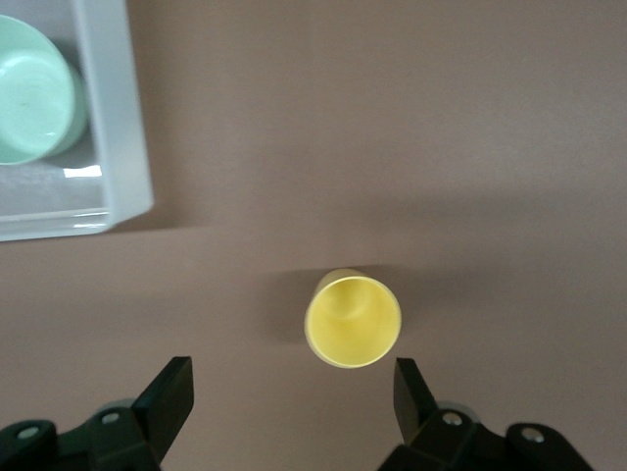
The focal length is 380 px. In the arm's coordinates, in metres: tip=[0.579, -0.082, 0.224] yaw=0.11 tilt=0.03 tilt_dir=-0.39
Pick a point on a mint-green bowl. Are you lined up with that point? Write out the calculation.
Mint-green bowl: pixel (42, 90)
Where the gripper would land: (301, 278)
Error right in the image ~ -0.244 m
Error up in the image ~ 0.189 m
Image right, in the arm's axes = (cos(yaw), sin(yaw)) = (cos(0.11), sin(0.11)) = (0.994, 0.110)
Image up, in the arm's axes = (-sin(yaw), cos(yaw)) = (-0.110, 0.994)
Move = error right * image right + error up * image up = -0.244 * (0.994, 0.110) + 0.189 * (-0.110, 0.994) = (-0.263, 0.161) m
Goal = tip + move = (0.579, -0.082) + (-0.263, 0.161) = (0.316, 0.079) m
Length of the move = sqrt((-0.263)**2 + 0.161**2) = 0.308 m
Lined up (within 0.02 m)? 0.308 >= 0.02, so no
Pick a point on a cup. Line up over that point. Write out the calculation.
Cup: pixel (354, 311)
Where the gripper would land: (301, 278)
Error right in the image ~ 0.053 m
Error up in the image ~ -0.033 m
Image right, in the arm's axes = (cos(yaw), sin(yaw)) = (cos(0.11), sin(0.11)) = (0.994, 0.110)
Image up, in the arm's axes = (-sin(yaw), cos(yaw)) = (-0.110, 0.994)
Move = error right * image right + error up * image up = 0.053 * (0.994, 0.110) + (-0.033) * (-0.110, 0.994) = (0.056, -0.027) m
Goal = tip + move = (0.579, -0.082) + (0.056, -0.027) = (0.635, -0.109) m
Length of the move = sqrt(0.056**2 + (-0.027)**2) = 0.062 m
Lined up to begin with (within 0.02 m)? 0.062 >= 0.02, so no
